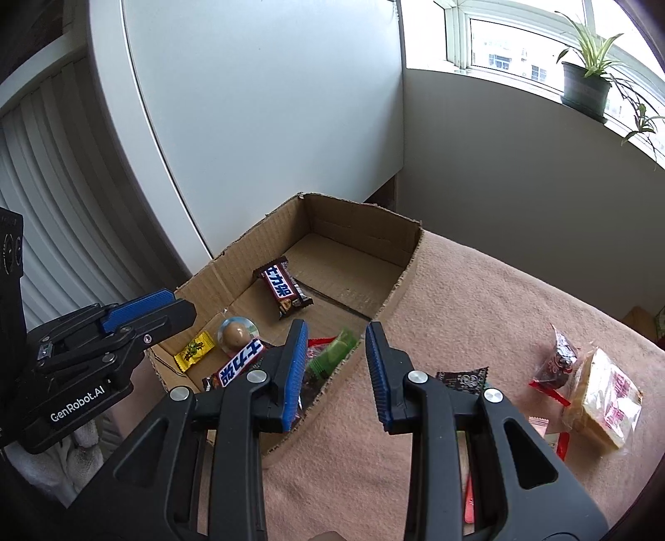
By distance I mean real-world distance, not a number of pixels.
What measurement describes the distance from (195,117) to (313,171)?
0.24 metres

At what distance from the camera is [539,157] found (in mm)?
435

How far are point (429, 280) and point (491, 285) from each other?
0.248ft

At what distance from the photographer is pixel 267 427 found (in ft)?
0.21

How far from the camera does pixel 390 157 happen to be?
2.111 feet

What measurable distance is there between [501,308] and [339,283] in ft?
0.59

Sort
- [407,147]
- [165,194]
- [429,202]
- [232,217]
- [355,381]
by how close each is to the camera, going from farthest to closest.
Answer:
[429,202] > [407,147] > [232,217] > [165,194] > [355,381]

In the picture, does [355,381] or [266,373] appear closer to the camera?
[266,373]

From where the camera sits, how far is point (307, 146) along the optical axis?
39.7 centimetres

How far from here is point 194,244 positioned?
292 mm

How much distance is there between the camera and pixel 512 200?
557 mm

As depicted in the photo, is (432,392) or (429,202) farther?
(429,202)

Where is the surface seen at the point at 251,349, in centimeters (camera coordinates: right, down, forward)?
(-6.8, 7.2, 19.9)

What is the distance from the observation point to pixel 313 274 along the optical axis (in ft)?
0.95

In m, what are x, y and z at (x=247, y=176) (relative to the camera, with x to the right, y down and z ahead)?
(-0.119, -0.121, 0.330)

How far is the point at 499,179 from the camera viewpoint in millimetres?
550

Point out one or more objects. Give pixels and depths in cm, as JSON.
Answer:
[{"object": "green packet", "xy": [335, 354], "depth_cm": 18.1}, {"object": "black sachet", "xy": [464, 379], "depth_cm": 16.9}, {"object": "white cabinet", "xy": [270, 125], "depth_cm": 32.1}, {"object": "yellow candy", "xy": [194, 350], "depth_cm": 21.8}, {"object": "round brown sweet", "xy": [235, 333], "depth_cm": 21.9}, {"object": "open cardboard box", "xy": [399, 287], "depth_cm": 20.4}]

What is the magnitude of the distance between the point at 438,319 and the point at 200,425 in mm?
225
